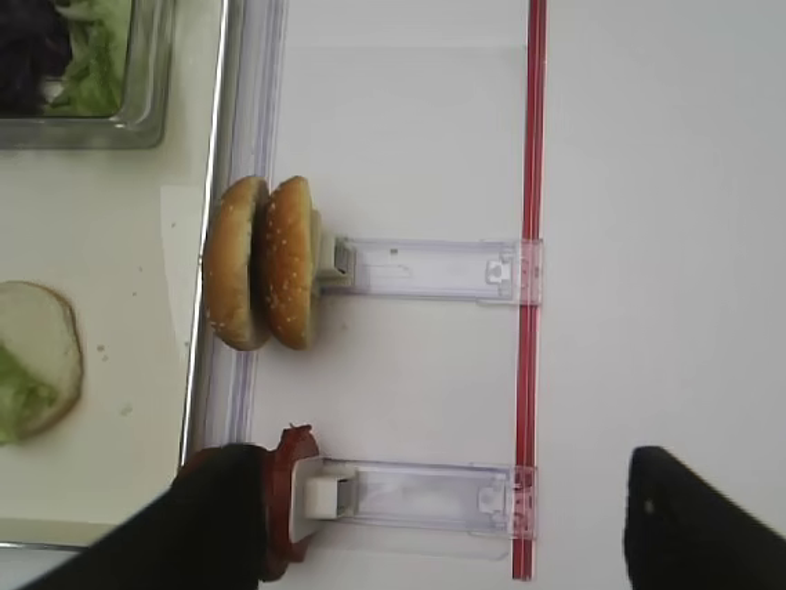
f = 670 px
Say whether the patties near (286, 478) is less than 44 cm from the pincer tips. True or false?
True
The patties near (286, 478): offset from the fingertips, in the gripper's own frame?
7.4 cm left, then 11.8 cm down, then 17.1 cm forward
